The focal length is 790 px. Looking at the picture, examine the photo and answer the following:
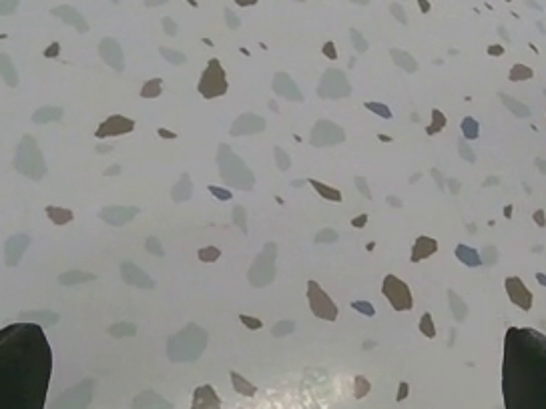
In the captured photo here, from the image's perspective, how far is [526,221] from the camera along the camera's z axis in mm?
419

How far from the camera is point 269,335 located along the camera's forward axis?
1.115 ft

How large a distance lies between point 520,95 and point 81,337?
294 mm

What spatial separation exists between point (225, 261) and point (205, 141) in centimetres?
6.2

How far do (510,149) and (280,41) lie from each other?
0.144 meters

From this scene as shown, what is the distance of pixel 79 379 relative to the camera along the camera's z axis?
30.5 centimetres

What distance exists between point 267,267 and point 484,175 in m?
0.144

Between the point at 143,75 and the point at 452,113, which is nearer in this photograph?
the point at 143,75

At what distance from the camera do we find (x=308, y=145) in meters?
0.393

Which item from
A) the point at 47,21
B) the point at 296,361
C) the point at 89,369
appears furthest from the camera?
the point at 47,21

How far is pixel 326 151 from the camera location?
395 millimetres

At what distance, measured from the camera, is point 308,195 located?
1.245 ft

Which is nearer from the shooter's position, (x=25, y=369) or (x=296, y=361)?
(x=25, y=369)

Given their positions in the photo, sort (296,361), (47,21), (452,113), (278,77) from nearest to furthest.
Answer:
(296,361)
(47,21)
(278,77)
(452,113)

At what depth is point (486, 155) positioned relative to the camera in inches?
16.99

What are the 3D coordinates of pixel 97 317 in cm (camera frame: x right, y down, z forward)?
(-7.0, 4.6, 31.9)

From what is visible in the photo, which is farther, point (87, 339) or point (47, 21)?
point (47, 21)

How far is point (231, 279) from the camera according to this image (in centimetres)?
34.6

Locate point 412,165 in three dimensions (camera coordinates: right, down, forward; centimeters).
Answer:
(7.4, -2.1, 40.9)

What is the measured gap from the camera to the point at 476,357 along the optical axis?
14.50 inches

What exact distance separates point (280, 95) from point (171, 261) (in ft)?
0.365

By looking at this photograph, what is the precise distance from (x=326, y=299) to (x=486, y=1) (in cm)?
24.6

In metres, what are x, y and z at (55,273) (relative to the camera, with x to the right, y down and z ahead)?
(-0.088, 0.028, 0.322)
